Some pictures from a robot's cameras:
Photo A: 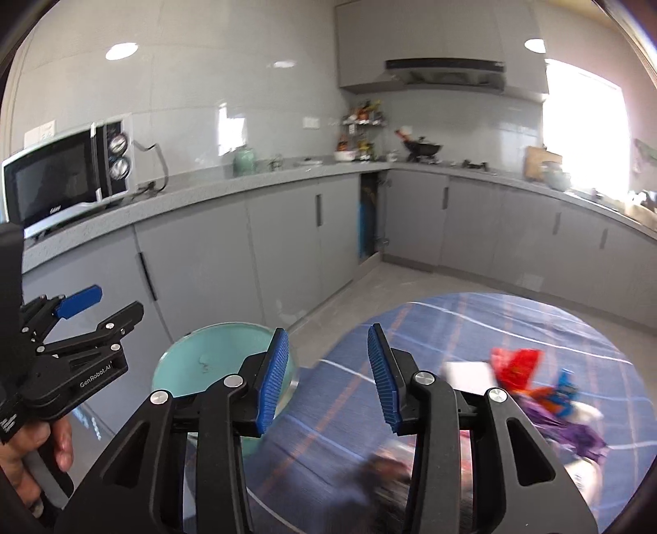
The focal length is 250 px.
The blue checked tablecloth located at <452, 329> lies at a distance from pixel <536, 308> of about 216 mm.
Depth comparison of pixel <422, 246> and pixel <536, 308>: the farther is pixel <422, 246>.
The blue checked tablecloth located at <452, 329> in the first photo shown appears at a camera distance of 346 mm.
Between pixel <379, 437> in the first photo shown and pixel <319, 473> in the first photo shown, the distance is 70 mm.
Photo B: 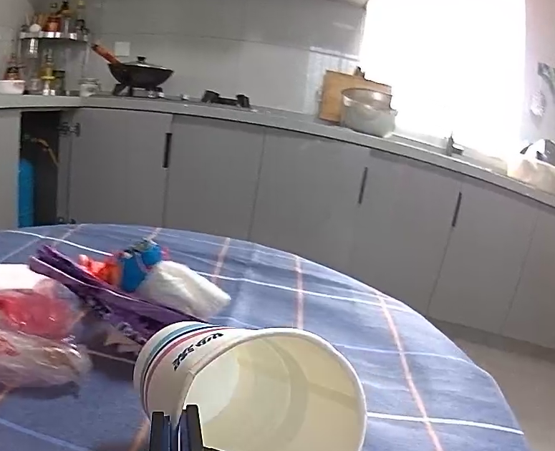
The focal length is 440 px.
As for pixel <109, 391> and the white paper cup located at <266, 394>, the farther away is pixel <109, 391>.
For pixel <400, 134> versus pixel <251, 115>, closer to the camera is pixel <251, 115>.
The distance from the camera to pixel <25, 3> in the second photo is 1973 mm.
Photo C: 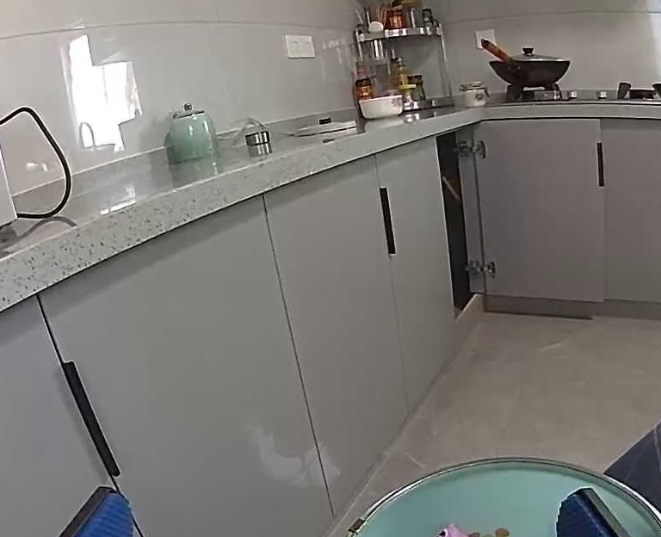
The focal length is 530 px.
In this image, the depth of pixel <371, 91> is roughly 2167 mm.
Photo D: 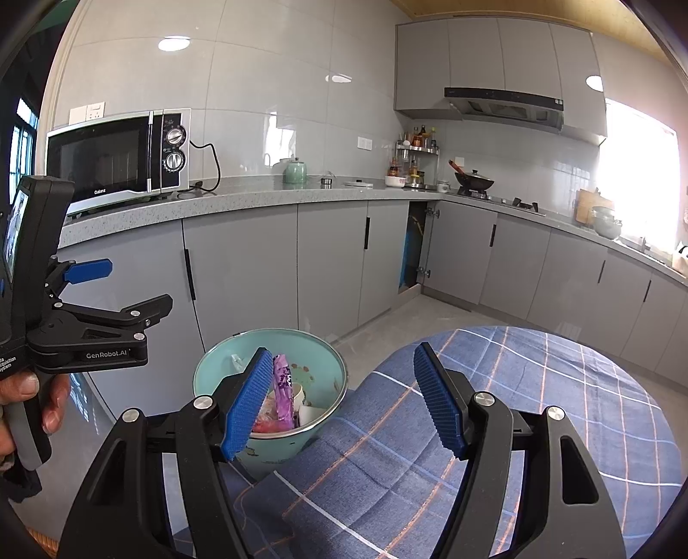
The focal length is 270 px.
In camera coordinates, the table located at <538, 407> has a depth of 258 mm.
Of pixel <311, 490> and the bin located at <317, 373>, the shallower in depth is pixel <311, 490>.
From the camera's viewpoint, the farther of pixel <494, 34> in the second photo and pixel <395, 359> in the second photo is pixel <494, 34> in the second photo.
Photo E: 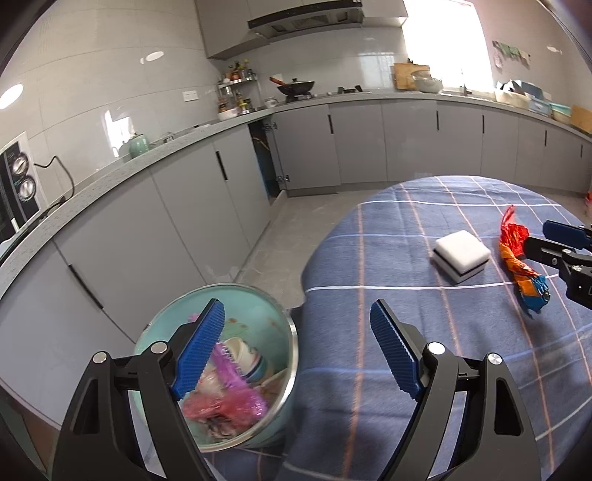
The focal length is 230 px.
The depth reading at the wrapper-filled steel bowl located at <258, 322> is 319 mm.
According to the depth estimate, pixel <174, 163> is 710 mm from the camera.
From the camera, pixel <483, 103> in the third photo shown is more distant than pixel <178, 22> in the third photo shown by 508 mm.
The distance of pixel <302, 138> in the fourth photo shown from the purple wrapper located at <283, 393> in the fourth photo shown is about 1469 mm.
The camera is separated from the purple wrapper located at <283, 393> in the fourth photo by 400 mm.
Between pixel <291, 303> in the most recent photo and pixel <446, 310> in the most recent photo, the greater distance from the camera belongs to pixel <291, 303> in the most recent photo.
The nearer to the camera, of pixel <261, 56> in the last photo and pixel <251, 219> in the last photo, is pixel <251, 219> in the last photo.
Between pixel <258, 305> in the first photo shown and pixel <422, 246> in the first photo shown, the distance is 1295 mm.
